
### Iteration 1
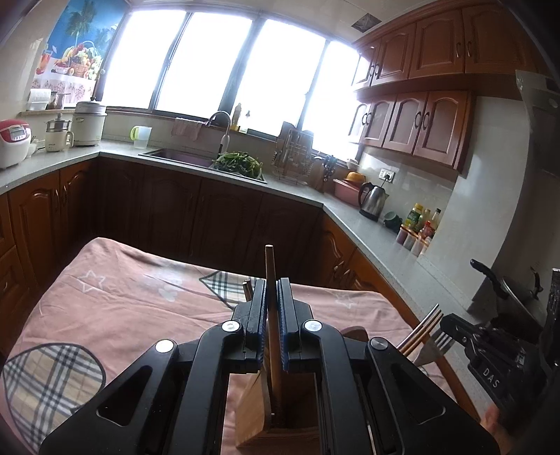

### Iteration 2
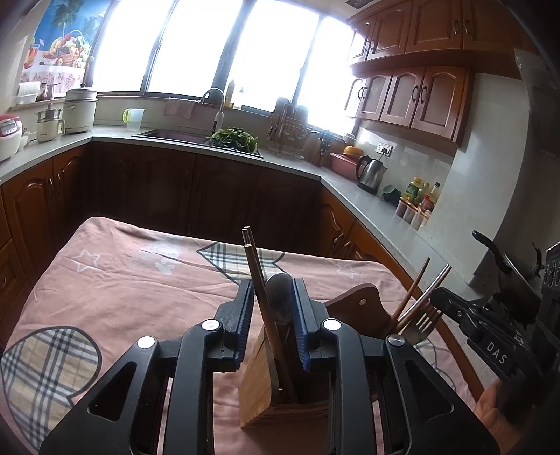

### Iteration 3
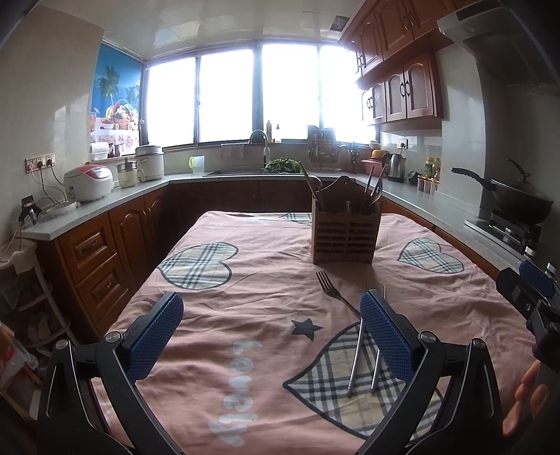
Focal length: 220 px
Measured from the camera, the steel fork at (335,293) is 360 mm away.
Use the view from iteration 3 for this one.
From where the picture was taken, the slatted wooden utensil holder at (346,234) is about 436 mm away.
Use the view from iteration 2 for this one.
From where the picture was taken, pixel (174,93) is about 1442 mm away.
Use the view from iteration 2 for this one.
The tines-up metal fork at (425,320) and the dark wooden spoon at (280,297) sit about 163 mm from each other.
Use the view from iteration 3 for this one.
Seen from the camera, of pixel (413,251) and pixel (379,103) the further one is pixel (379,103).
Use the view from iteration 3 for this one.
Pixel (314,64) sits 1811 mm from the camera.
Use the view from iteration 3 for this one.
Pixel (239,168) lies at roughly 2011 mm from the camera.
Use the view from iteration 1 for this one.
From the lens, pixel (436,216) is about 937 mm away.
